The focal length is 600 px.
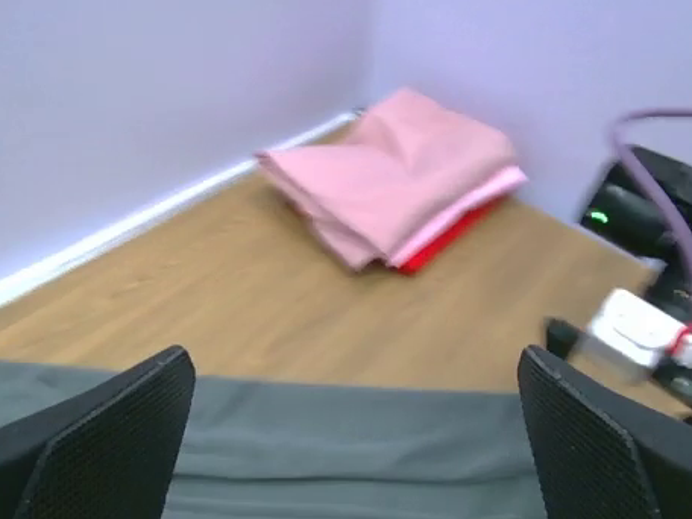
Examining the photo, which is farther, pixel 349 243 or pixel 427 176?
pixel 427 176

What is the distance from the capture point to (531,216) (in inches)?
31.24

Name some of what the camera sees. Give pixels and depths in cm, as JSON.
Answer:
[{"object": "grey cloth", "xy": [343, 477], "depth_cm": 49.8}]

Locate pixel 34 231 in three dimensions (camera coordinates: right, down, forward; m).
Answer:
(-0.329, -0.029, 0.643)

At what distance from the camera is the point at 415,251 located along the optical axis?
2.229 feet

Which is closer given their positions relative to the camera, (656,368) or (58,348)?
(656,368)

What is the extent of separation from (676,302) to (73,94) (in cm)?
56.5

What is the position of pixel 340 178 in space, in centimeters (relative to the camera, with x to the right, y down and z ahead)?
(-0.6, -9.5, 70.7)

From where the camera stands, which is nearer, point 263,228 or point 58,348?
point 58,348

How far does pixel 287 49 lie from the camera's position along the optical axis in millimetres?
795

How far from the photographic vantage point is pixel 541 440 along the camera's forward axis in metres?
0.13

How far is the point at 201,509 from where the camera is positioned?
0.47 meters

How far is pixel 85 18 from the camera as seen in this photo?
1.859 ft

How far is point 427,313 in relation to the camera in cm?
64.6

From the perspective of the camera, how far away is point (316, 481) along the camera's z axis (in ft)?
1.62

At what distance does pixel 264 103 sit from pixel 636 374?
2.045ft

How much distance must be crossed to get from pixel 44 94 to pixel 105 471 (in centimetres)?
56.2

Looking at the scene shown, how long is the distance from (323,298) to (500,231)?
0.864 feet
